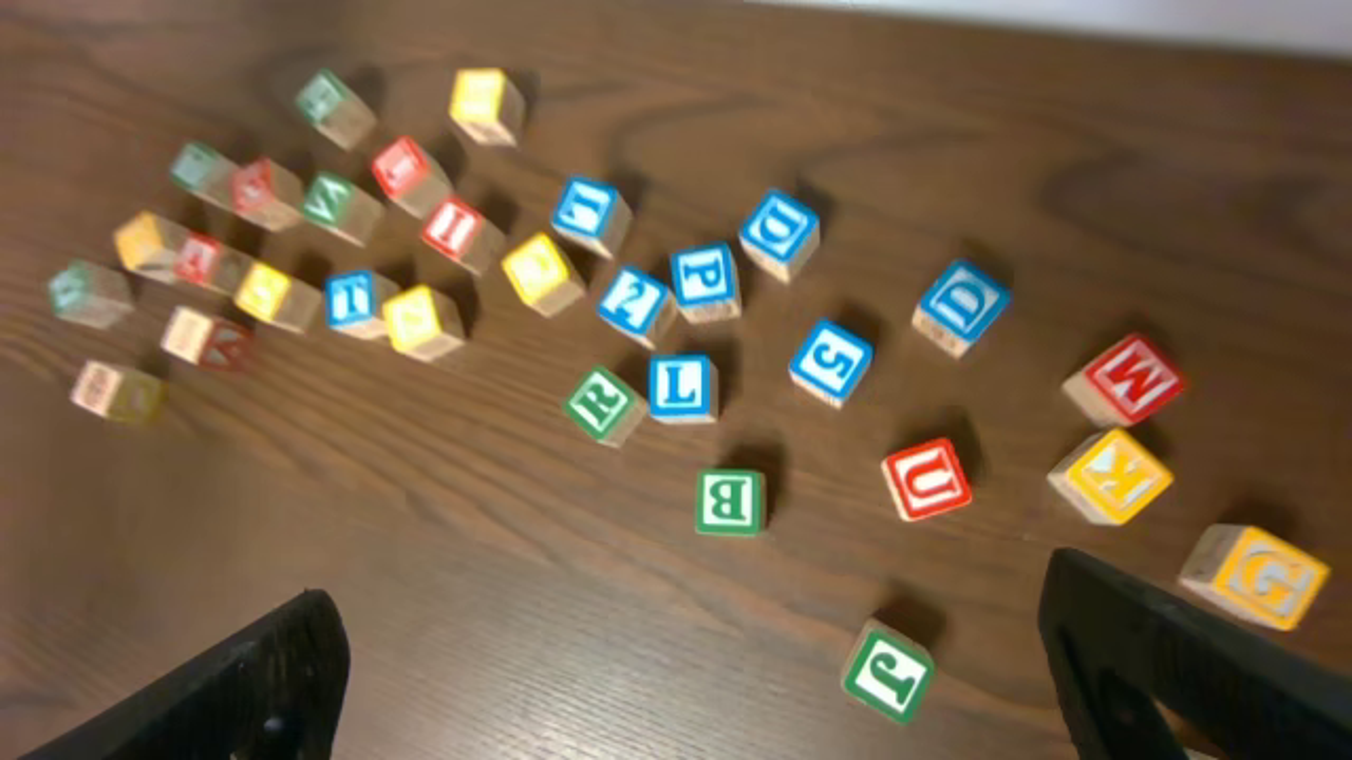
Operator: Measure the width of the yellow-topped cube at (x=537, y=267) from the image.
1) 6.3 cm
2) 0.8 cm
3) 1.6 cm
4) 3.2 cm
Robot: 4
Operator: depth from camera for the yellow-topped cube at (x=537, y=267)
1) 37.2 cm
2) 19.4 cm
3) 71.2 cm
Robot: 1
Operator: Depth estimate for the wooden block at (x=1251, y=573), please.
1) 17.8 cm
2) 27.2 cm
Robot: 2
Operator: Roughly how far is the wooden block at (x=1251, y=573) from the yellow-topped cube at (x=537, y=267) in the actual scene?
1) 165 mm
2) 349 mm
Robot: 2
